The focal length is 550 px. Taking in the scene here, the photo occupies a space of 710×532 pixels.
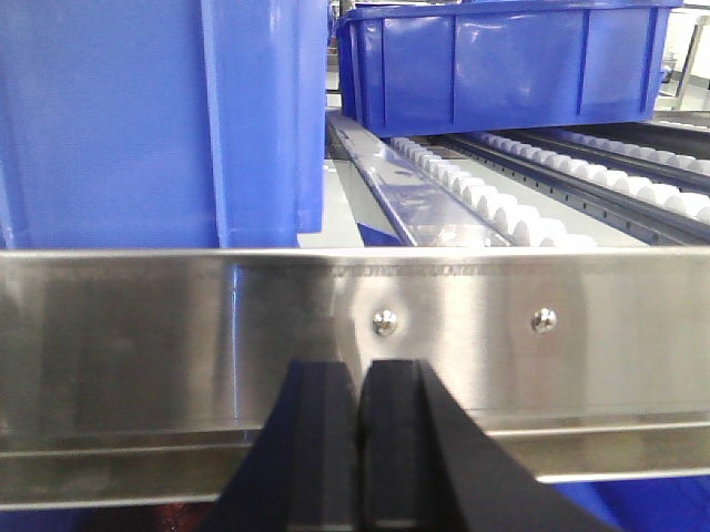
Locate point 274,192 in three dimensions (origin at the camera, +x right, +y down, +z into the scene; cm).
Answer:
(-3.2, -2.2, 22.2)

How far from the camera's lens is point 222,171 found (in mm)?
213

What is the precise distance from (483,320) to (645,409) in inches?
3.29

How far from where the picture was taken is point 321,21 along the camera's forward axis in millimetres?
207

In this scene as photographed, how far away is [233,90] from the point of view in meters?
0.202

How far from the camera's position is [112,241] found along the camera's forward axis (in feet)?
0.722

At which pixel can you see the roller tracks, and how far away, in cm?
[499, 204], 34.0 cm

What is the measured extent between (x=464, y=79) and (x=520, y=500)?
76.1 centimetres

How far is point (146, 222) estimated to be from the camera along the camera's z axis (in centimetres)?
21.9

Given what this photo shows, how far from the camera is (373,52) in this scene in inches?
29.03

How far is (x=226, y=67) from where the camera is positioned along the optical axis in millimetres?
198

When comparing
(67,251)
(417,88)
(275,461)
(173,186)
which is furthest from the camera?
(417,88)

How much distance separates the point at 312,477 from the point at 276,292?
130 mm

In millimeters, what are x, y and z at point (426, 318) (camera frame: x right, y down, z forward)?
(27, 27, 206)

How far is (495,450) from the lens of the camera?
0.256 feet

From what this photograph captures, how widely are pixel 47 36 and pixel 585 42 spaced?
0.753m

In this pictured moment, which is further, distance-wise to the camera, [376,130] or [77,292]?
[376,130]

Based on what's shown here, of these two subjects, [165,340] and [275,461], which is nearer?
[275,461]
